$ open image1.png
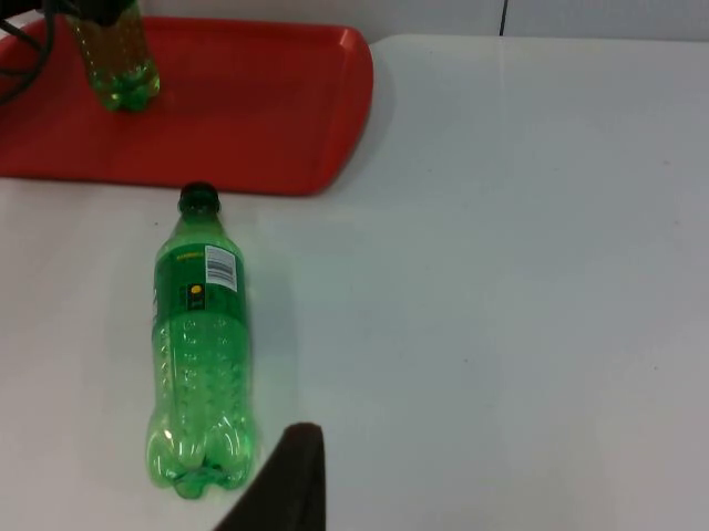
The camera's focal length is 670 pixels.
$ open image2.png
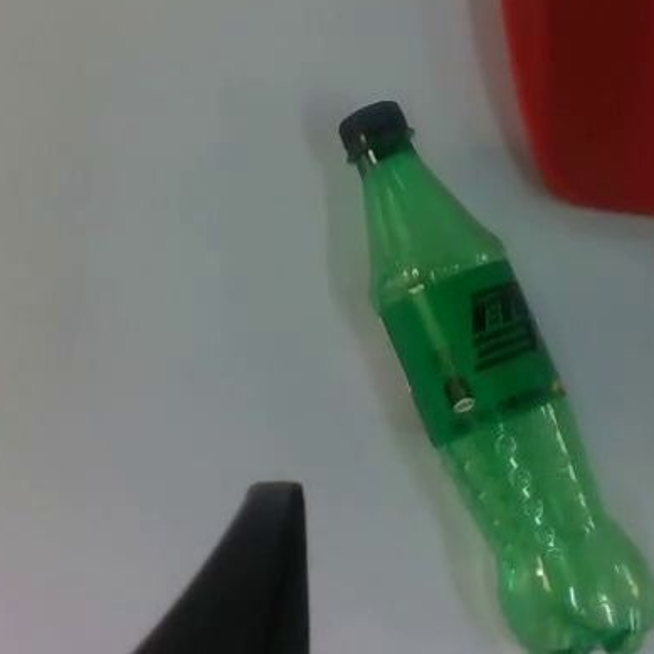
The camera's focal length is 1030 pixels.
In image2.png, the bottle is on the right.
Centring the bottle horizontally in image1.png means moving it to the right.
